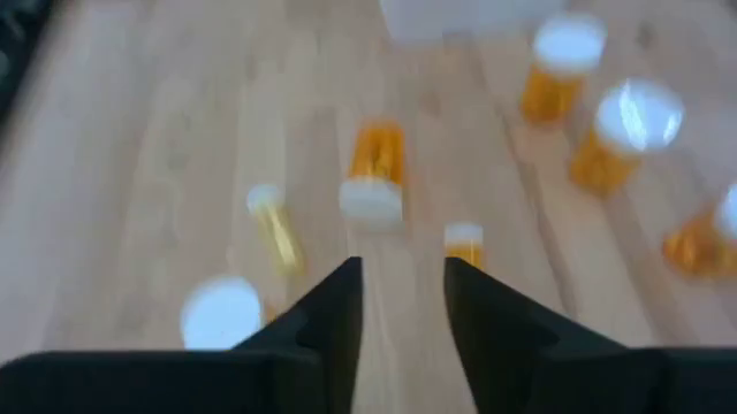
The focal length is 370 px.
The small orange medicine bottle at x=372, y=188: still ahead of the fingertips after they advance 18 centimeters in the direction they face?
no
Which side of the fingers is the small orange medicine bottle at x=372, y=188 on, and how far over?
The left/right gap between the gripper fingers and the small orange medicine bottle at x=372, y=188 measures 1.0 centimeters to the left.
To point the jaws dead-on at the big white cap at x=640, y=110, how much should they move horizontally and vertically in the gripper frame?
For a straight-on approach to the big white cap at x=640, y=110, shift the end effector 15.3 centimeters to the right and 3.6 centimeters up.
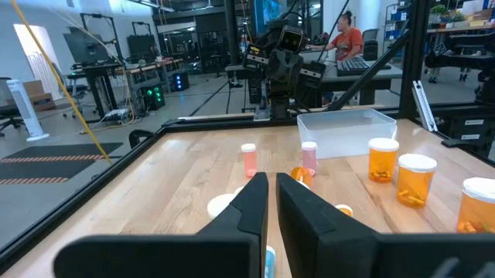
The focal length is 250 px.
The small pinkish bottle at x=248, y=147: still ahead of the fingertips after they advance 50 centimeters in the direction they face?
no
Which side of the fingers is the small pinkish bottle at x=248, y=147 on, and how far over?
The left/right gap between the gripper fingers and the small pinkish bottle at x=248, y=147 measures 1.3 centimeters to the left.
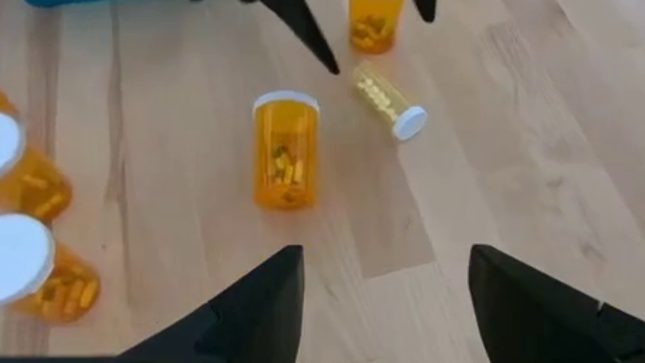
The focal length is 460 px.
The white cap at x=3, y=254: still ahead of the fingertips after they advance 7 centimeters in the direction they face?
yes
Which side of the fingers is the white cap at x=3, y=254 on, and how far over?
The left/right gap between the gripper fingers and the white cap at x=3, y=254 measures 17.3 centimeters to the left.
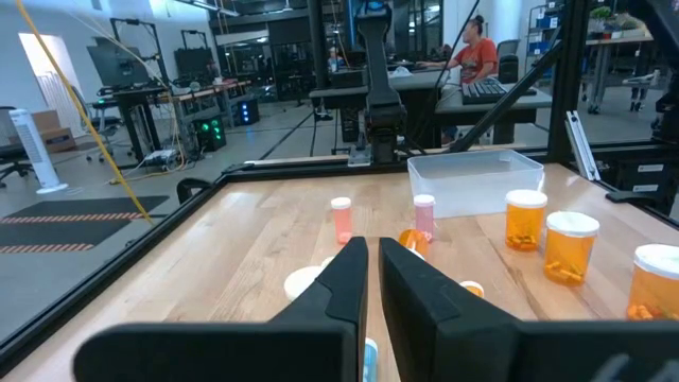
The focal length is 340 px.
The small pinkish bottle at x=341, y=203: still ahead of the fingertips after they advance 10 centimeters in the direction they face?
yes
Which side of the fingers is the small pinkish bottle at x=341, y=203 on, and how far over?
The left/right gap between the gripper fingers and the small pinkish bottle at x=341, y=203 measures 1.3 centimeters to the left.
